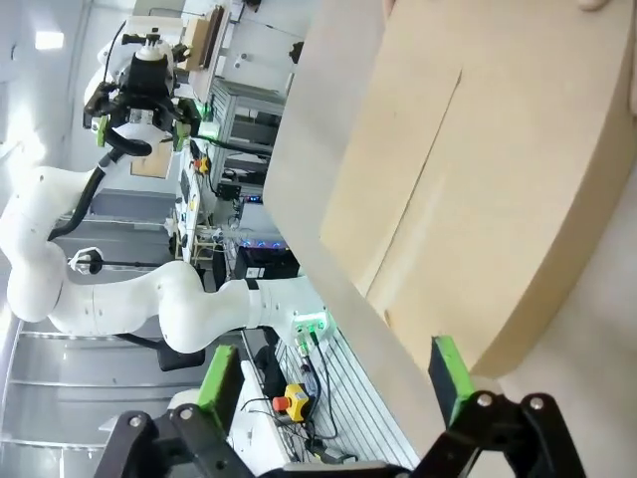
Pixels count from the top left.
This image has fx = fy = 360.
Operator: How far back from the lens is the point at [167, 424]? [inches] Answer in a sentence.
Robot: The range from the camera to the point at [167, 424] is 4 inches.
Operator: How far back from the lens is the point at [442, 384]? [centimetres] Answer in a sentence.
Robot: From where the picture was taken, the point at [442, 384] is about 12 centimetres away.
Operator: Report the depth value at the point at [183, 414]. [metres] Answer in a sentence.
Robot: The z-distance from the camera to the point at [183, 414] is 0.09 metres.
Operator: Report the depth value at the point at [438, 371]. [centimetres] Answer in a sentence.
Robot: The point at [438, 371] appears at a camera distance of 13 centimetres.
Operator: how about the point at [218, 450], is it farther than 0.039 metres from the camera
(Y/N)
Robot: Y
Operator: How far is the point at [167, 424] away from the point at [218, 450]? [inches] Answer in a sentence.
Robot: The point at [218, 450] lies at a distance from the point at [167, 424] of about 1 inch.
